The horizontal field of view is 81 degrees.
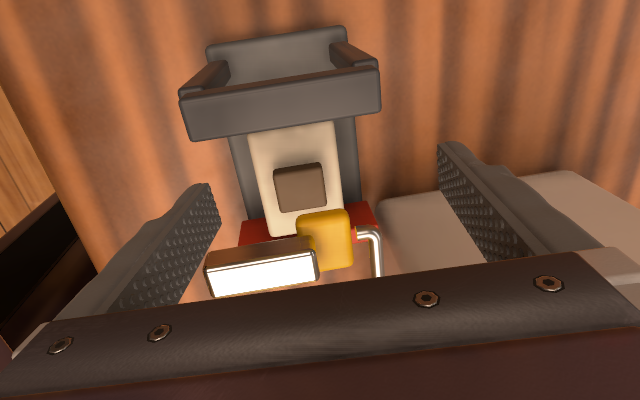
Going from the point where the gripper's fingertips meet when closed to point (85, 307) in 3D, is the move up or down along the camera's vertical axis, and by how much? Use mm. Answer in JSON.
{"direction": "down", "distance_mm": 36}

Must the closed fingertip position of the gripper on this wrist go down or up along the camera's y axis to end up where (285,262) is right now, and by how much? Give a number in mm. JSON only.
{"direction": "down", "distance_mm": 42}

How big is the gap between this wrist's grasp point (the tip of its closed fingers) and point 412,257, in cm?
14.9

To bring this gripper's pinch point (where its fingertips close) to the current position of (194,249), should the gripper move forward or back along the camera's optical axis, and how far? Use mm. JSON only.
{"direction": "back", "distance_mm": 27}

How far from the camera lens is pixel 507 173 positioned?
0.132 m

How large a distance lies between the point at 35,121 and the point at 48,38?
75 mm

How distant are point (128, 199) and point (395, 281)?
36.7cm

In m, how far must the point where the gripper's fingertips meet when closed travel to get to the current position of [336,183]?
0.134

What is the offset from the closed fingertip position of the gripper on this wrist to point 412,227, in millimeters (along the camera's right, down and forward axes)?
(82, 32, 154)

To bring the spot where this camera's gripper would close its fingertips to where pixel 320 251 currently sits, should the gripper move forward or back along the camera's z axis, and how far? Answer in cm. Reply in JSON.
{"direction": "forward", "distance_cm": 4.6}

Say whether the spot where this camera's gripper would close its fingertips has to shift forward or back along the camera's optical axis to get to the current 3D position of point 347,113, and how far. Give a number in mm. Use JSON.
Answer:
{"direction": "forward", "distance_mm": 25}

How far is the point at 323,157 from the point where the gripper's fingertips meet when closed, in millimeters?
124

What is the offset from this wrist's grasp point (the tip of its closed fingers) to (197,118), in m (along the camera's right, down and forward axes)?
(-0.068, -0.037, 0.018)

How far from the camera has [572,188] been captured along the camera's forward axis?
362 millimetres

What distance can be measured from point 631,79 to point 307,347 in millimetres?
459

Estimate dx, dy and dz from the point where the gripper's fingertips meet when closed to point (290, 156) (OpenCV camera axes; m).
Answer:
(-0.026, -0.028, 0.118)

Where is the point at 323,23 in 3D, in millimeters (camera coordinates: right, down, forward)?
(3, -150, 321)

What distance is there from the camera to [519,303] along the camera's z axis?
6.2 centimetres

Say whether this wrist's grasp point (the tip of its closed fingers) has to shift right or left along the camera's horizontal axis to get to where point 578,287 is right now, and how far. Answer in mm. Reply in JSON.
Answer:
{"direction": "right", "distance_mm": 41}

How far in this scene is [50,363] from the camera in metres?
0.070
